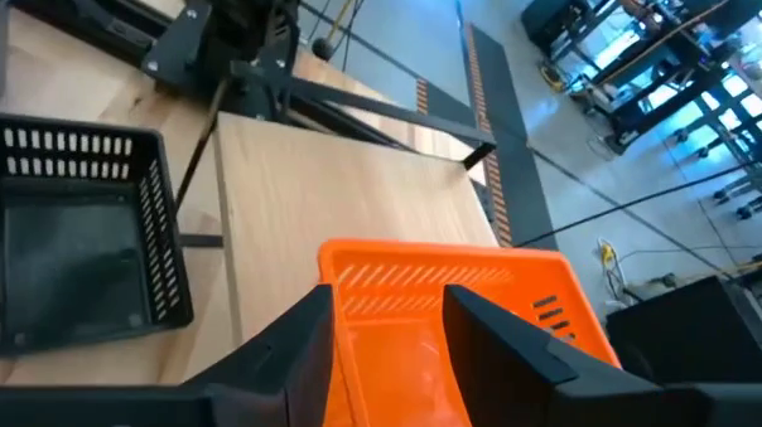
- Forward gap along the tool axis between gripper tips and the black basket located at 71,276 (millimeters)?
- 154 mm
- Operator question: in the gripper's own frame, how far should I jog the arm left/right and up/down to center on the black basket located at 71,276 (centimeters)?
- Left by 20.7 cm and down by 7.1 cm
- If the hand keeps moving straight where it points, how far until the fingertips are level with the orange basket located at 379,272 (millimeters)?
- 58 mm
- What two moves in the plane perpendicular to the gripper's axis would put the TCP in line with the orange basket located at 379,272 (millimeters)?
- Left by 2 mm and down by 20 mm
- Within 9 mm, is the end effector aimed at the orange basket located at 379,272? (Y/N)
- N
